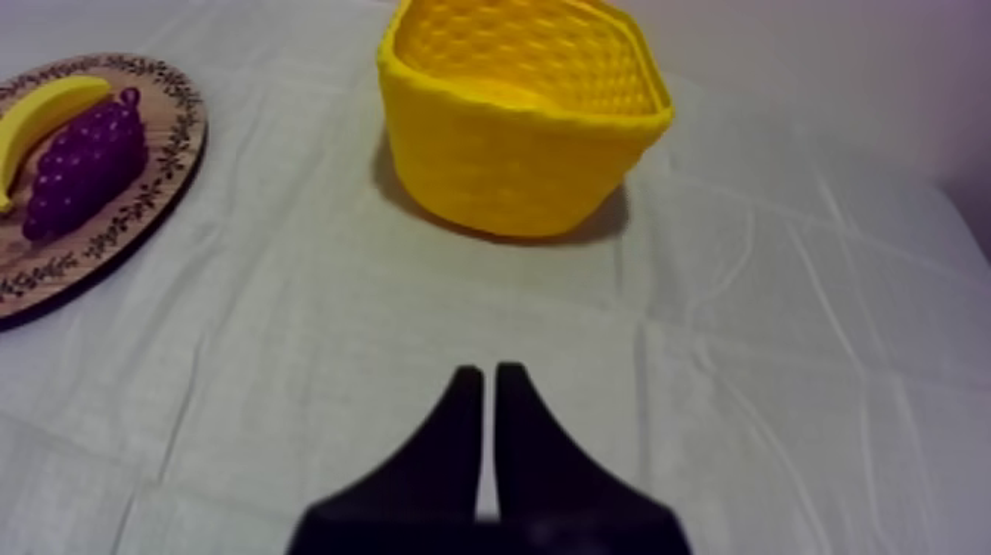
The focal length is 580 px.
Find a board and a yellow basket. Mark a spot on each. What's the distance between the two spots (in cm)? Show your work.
Board: pixel (53, 269), depth: about 26.3 cm
Yellow basket: pixel (490, 152), depth: about 31.0 cm
Offset across the image: about 27.0 cm
Depth offset = 31.0 - 26.3 = 4.7 cm
Straight-line distance = sqrt(offset across the image^2 + depth offset^2) = sqrt(27.0^2 + 4.7^2) = 27.4 cm
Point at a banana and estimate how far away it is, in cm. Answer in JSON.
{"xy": [64, 96], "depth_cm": 33.5}
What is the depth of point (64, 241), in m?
0.279
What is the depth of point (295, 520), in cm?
22.8
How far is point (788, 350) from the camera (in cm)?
37.2
